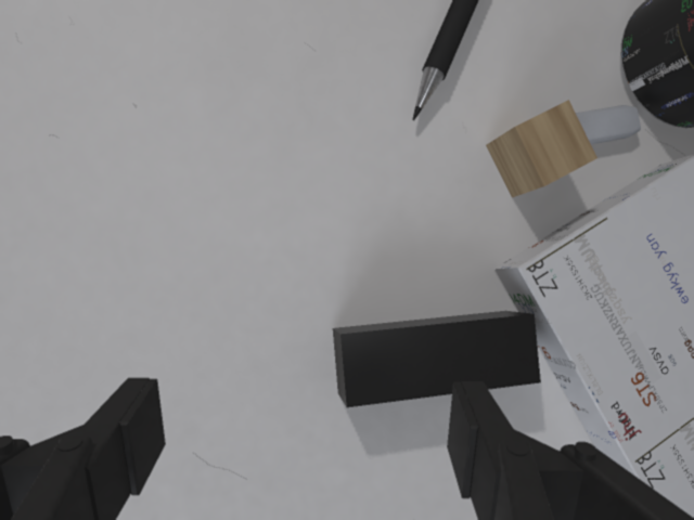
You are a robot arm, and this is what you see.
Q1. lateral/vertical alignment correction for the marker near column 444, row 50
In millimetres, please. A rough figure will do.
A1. right 58 millimetres, up 107 millimetres

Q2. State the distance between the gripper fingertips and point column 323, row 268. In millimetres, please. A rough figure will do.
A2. 97 millimetres

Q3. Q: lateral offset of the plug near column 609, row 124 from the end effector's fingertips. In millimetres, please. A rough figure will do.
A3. right 145 millimetres

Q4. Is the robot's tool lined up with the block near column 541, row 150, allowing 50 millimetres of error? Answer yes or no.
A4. no

